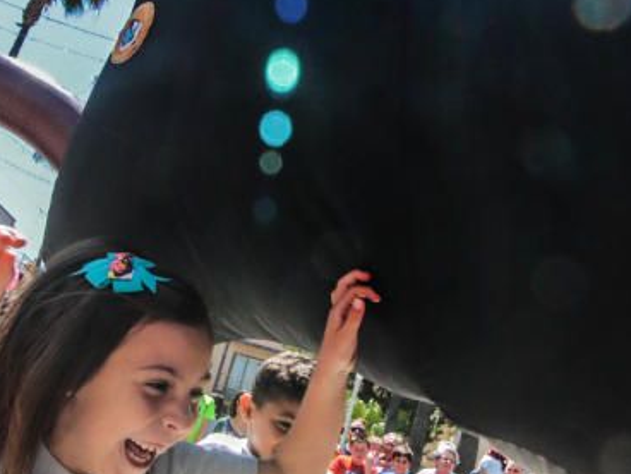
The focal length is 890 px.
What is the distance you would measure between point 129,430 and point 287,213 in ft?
1.47

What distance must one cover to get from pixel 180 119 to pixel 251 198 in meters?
0.18

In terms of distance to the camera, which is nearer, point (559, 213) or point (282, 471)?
point (559, 213)

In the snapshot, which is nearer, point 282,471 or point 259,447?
point 282,471

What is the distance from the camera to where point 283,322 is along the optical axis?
1251 mm

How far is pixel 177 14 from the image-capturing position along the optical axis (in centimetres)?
132

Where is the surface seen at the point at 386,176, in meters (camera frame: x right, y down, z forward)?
(0.08, -0.07, 1.05)

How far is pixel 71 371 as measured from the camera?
1378 mm

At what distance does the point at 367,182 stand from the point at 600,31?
299mm

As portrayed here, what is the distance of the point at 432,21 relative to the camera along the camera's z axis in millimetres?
1049

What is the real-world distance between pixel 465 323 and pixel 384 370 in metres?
0.18

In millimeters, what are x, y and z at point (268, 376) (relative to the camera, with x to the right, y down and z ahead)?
(-148, 426, 2686)

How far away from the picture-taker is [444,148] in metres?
1.01

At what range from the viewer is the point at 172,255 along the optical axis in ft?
4.15

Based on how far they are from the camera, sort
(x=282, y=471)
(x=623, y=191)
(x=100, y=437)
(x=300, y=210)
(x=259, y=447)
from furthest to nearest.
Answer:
(x=259, y=447) → (x=282, y=471) → (x=100, y=437) → (x=300, y=210) → (x=623, y=191)

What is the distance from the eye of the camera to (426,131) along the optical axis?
40.4 inches

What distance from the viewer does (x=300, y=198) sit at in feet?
3.69

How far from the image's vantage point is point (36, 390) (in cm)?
137

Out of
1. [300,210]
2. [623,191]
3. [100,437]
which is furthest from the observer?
[100,437]

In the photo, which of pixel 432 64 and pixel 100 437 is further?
pixel 100 437

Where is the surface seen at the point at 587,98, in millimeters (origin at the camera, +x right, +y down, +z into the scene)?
(281, -143, 956)

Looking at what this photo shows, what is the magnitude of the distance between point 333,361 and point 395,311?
0.56 feet

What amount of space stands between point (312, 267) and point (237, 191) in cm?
14
